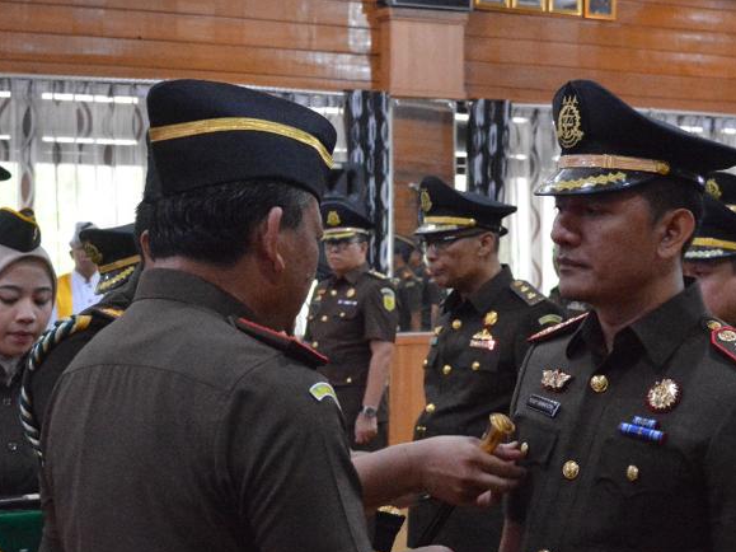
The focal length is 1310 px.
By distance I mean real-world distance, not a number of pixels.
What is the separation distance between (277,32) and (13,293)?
683cm

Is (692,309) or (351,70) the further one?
(351,70)

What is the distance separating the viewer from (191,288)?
160 centimetres

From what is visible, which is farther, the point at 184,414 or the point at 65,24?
the point at 65,24

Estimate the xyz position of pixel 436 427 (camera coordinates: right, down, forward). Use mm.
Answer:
(226, 500, 4304)

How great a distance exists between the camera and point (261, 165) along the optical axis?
5.28 ft

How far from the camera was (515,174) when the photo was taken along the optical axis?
9.97 m

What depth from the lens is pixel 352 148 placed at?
939 centimetres

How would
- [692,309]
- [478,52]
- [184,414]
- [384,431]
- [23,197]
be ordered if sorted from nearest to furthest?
[184,414] → [692,309] → [384,431] → [23,197] → [478,52]

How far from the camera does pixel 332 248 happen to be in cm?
666

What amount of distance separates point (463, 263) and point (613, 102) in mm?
2501

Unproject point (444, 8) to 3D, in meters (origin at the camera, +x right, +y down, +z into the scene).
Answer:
(0.56, -1.96, 9.61)

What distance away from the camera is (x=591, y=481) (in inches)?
76.5

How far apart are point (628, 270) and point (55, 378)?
1.07 m

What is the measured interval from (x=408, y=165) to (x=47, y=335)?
7.23 m

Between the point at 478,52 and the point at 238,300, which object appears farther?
the point at 478,52

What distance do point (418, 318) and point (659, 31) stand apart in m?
3.36

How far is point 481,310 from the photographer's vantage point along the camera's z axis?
4363 mm

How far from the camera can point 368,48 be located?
31.8 ft

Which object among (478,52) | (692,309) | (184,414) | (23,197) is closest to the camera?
(184,414)

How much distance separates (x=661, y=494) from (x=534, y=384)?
365mm

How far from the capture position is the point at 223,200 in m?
1.60

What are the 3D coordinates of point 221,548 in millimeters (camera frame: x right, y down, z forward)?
(-164, 307, 1473)
